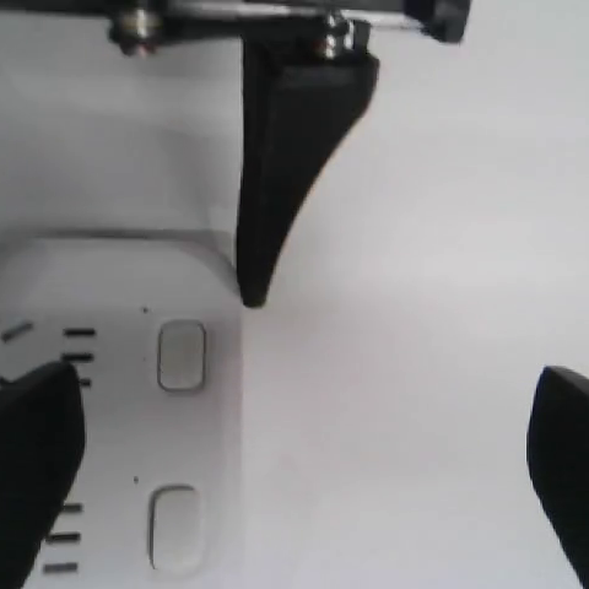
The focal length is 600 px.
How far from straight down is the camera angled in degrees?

17

